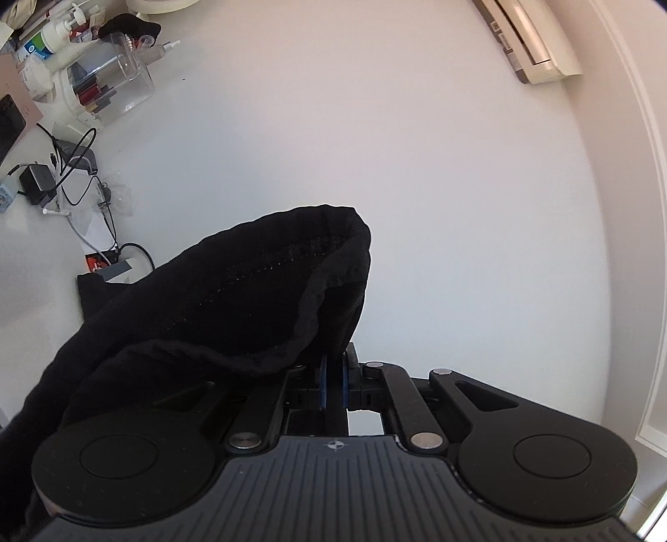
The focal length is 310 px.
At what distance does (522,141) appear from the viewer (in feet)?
2.729

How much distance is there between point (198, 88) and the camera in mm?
597

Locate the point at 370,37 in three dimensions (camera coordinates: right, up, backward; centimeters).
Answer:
(10.0, 65.8, -67.0)

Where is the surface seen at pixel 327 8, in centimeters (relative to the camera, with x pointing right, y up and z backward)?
(-2.1, 74.7, -62.8)

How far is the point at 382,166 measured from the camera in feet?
2.414

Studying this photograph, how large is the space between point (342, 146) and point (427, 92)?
0.311 meters

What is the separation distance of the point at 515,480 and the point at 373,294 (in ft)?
2.437

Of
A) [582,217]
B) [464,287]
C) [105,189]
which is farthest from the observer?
[582,217]

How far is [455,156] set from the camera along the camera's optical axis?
2.546ft

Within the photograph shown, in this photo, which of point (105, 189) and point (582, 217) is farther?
point (582, 217)

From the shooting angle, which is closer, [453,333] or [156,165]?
[156,165]

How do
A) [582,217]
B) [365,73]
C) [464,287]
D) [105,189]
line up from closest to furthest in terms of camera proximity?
[105,189] < [365,73] < [464,287] < [582,217]

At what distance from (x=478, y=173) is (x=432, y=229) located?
23.5 cm

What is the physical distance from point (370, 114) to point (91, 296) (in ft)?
2.379

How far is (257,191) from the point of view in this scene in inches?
26.73

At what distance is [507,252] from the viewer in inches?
34.18

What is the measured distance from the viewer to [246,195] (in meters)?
0.674

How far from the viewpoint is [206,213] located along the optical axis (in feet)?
2.159

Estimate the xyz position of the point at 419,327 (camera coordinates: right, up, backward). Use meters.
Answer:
(0.234, -0.144, -0.832)

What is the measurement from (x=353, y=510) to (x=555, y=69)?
1228 mm

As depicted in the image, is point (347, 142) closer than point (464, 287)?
Yes

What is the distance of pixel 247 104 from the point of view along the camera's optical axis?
0.636m

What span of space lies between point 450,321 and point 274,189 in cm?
60.0
